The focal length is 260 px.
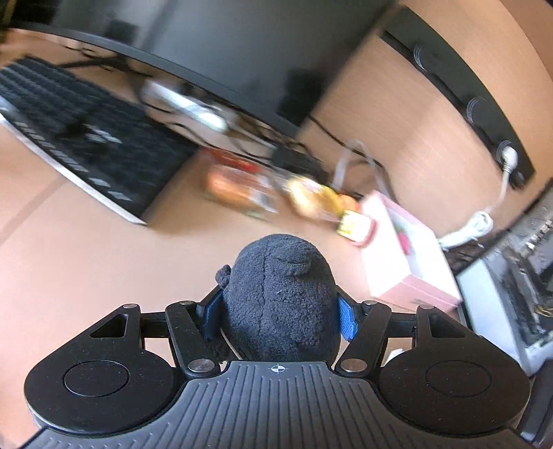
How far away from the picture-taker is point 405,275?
1.077 ft

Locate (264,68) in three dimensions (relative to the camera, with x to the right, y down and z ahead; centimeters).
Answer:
(-1.7, -20.8, 29.0)

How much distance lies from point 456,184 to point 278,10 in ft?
1.658

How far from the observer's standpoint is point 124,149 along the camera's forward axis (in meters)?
0.234

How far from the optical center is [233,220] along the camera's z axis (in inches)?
12.29

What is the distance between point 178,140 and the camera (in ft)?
0.917

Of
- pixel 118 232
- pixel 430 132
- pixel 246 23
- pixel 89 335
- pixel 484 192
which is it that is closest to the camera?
pixel 89 335

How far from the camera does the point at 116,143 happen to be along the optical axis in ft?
0.763

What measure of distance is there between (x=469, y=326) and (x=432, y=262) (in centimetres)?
18.2

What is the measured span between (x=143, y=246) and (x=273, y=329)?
0.175m

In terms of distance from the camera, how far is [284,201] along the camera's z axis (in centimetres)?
39.6

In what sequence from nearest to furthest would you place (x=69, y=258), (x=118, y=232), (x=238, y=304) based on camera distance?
(x=238, y=304), (x=69, y=258), (x=118, y=232)

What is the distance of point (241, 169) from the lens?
339 millimetres

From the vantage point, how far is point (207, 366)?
60mm

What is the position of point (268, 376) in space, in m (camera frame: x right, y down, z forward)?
(-0.002, 0.036, 0.056)

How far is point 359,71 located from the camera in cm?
38.7

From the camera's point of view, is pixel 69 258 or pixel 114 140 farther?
pixel 114 140

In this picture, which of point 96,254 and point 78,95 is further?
point 78,95

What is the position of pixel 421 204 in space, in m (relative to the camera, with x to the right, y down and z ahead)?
(0.333, -0.056, 0.536)

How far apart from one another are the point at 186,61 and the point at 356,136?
1.099 feet

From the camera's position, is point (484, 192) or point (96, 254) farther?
point (484, 192)

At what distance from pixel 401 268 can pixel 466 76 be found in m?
0.387
